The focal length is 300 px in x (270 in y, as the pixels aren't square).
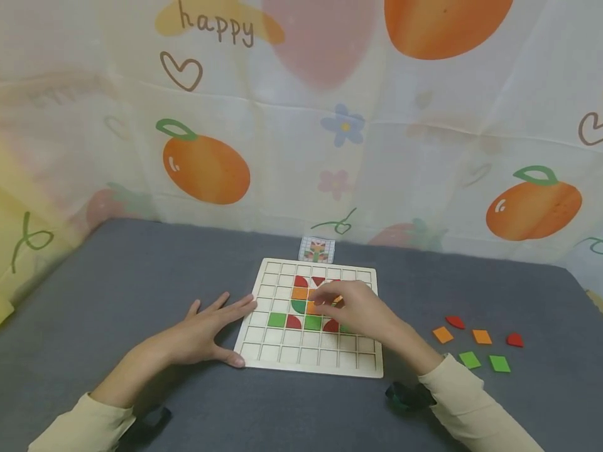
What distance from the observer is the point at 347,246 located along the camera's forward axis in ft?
2.14

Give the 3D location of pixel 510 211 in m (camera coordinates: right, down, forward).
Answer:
(0.397, -0.031, 0.541)

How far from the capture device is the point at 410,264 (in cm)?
62.2

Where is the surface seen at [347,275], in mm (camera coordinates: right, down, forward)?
(90, 107, 586)

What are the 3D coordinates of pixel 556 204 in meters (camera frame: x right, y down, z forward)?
(0.464, -0.044, 0.508)

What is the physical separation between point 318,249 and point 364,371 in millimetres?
275

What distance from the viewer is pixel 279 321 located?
49.9cm

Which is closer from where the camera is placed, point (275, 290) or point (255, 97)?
point (255, 97)

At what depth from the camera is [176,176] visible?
59.2 centimetres

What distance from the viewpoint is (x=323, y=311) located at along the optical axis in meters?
0.45

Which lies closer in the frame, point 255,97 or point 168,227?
point 255,97

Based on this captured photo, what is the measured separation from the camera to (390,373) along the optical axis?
44.0cm

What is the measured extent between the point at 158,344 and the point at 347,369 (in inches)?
10.14

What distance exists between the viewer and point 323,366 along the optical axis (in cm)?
44.8

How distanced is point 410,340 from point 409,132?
337mm

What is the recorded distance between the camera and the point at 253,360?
0.45 m

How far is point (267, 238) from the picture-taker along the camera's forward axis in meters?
0.66

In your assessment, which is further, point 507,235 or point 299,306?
point 507,235

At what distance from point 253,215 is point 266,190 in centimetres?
8.0

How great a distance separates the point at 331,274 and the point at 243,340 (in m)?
0.20

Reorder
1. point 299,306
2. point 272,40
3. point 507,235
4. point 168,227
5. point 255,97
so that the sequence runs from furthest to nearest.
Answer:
point 168,227, point 507,235, point 299,306, point 255,97, point 272,40

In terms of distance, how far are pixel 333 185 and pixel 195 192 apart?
271 mm

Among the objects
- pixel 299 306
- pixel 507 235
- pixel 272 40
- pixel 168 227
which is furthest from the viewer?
pixel 168 227
